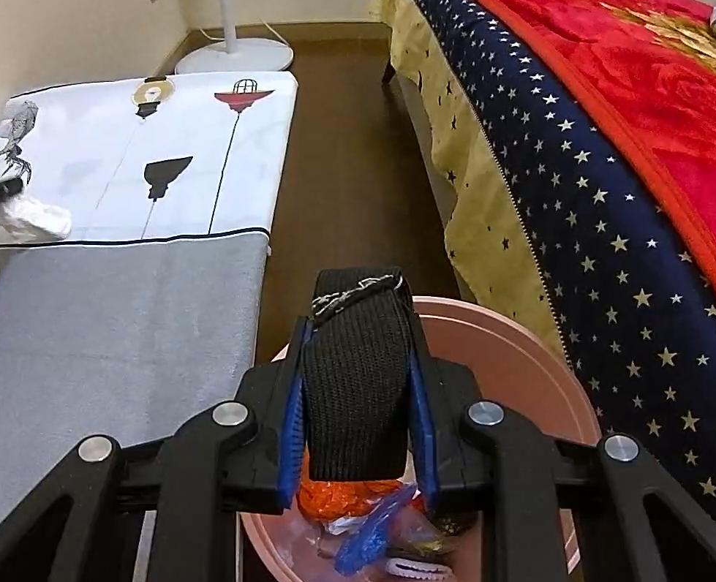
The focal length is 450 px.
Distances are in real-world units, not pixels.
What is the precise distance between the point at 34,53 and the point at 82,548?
34.59 inches

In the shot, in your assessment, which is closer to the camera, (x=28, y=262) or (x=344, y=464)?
(x=344, y=464)

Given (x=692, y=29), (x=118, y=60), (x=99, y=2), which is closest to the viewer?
(x=692, y=29)

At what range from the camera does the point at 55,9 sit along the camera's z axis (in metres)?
0.598

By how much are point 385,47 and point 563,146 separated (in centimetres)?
141.2

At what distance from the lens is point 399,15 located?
800 mm

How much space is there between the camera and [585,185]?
286mm

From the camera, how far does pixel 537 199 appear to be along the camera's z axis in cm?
34.6

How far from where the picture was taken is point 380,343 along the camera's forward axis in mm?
111

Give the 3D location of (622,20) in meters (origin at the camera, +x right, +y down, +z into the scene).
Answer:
(0.379, -0.363, 0.466)

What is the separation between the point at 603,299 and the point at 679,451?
0.387 ft

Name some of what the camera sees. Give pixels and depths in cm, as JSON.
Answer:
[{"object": "black woven strap", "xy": [356, 400], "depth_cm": 10.7}, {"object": "pink bin", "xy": [502, 349], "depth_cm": 34.6}, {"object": "crumpled white tissue", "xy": [27, 218], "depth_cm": 34.8}, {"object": "low table", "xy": [181, 150], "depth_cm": 45.5}]

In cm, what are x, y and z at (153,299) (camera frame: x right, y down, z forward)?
(-16.2, 1.1, 33.3)

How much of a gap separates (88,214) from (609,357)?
1.557 feet

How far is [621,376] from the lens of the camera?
0.254 meters

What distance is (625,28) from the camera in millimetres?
435

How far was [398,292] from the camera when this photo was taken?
0.121m

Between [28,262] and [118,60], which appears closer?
[28,262]
